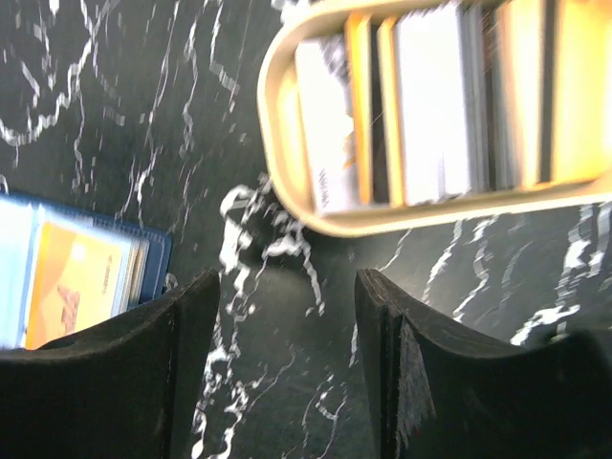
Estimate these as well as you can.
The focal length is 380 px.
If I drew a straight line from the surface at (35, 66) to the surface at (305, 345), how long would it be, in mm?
227 mm

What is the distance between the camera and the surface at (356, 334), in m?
0.231 m

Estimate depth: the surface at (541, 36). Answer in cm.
16.7 cm

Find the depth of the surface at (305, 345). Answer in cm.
23.4 cm

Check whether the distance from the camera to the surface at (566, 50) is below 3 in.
no

